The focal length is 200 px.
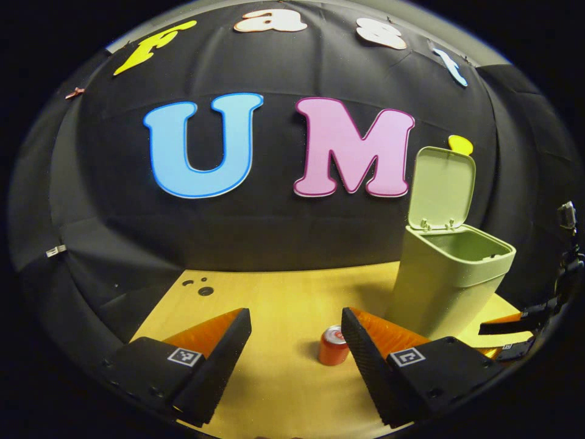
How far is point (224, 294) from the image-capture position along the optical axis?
1.793ft

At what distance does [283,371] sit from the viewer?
0.281m

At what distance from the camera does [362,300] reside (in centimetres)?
50.8

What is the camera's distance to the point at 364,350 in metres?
0.085

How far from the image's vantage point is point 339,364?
290mm

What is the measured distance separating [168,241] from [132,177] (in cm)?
27.1

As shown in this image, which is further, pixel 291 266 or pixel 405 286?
pixel 291 266

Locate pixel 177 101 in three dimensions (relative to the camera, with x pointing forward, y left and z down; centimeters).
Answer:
(37.6, 32.0, -37.6)

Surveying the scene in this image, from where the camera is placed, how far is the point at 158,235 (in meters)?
0.537

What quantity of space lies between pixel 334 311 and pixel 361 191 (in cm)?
39.1

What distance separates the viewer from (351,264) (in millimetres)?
668

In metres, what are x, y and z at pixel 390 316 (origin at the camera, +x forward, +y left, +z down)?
(0.393, -0.248, 0.276)

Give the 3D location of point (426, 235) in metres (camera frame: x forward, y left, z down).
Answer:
(0.353, -0.292, 0.036)

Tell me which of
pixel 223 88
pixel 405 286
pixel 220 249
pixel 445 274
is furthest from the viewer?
pixel 220 249

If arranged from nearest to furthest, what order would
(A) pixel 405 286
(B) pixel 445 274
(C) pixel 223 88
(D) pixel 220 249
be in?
(B) pixel 445 274, (A) pixel 405 286, (C) pixel 223 88, (D) pixel 220 249

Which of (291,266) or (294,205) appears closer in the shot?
(294,205)

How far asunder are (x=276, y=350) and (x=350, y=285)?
341mm

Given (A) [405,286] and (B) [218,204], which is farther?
(B) [218,204]

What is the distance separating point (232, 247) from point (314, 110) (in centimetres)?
51.7

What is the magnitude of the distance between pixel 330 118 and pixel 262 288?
60.2cm

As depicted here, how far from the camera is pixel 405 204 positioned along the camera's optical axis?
53.3cm

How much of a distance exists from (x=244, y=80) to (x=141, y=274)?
802mm

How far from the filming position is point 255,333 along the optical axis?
0.394m
